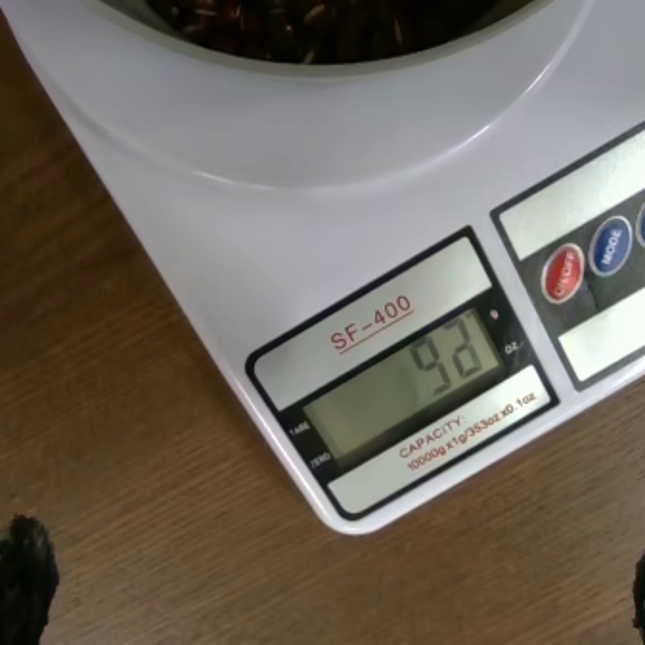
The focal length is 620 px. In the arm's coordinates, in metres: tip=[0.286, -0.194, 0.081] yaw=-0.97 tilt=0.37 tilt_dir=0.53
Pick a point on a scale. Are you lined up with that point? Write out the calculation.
Scale: pixel (402, 374)
Where the gripper would land: (345, 447)
Offset right in the picture ≈ 0.015 m
Offset up in the picture ≈ 0.021 m
Picture right, in the arm's axes = (cos(yaw), sin(yaw)) = (cos(-0.97), sin(-0.97)) = (0.565, -0.825)
Picture up, in the arm's axes = (-sin(yaw), cos(yaw)) = (0.825, 0.565)
Move = offset right · picture right + offset up · picture up = 0.015 · (0.565, -0.825) + 0.021 · (0.825, 0.565) = (0.026, -0.001) m
Target = tip + move = (0.286, -0.194) + (0.026, -0.001) = (0.312, -0.195) m
Distance to move = √(0.026² + (-0.001)²) = 0.026 m
Lined up (within 0.02 m)? 0.026 ≥ 0.02, so no
